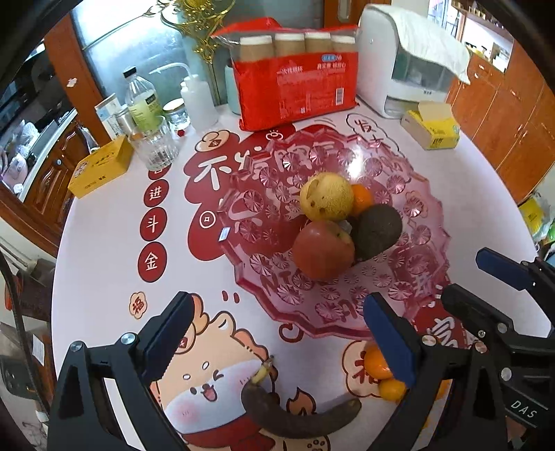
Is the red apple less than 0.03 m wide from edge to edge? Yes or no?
No.
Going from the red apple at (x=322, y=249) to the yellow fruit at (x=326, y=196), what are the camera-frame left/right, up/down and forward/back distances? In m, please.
Right: 0.009 m / up: 0.057 m / forward: 0.020 m.
